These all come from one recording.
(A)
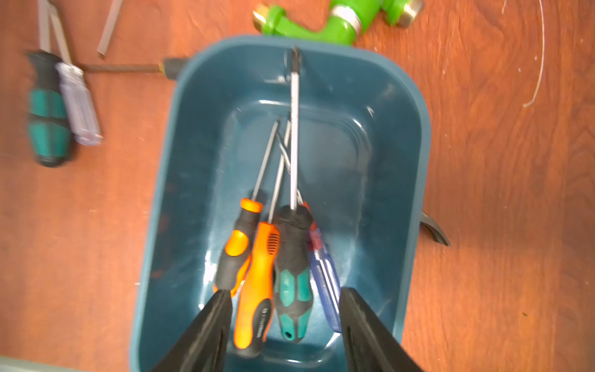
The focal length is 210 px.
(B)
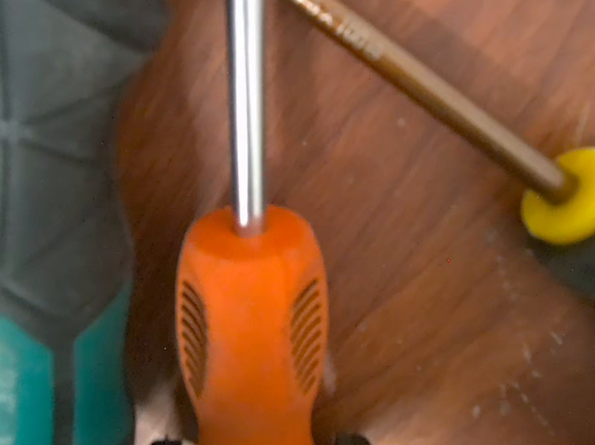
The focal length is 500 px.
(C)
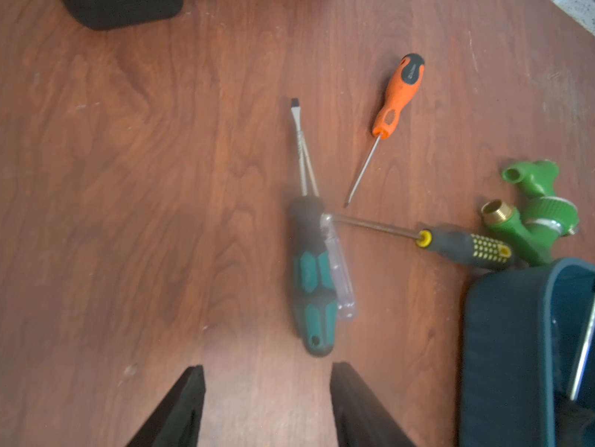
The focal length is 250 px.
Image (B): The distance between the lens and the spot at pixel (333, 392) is 9.9 centimeters.
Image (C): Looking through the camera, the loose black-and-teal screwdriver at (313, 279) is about 16.6 centimeters away.
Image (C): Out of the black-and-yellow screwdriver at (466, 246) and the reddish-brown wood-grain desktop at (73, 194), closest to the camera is the reddish-brown wood-grain desktop.
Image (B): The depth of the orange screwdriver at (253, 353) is 7.1 centimeters.
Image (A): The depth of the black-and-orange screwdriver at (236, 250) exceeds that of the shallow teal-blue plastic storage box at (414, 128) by 3.7 centimeters.
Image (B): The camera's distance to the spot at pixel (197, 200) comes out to 8.0 centimeters.
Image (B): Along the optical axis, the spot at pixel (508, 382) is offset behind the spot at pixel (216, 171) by 2.2 centimeters.
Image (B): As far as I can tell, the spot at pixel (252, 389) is 7.3 centimeters from the camera.
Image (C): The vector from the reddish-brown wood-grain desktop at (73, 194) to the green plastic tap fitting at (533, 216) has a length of 42.4 centimeters.
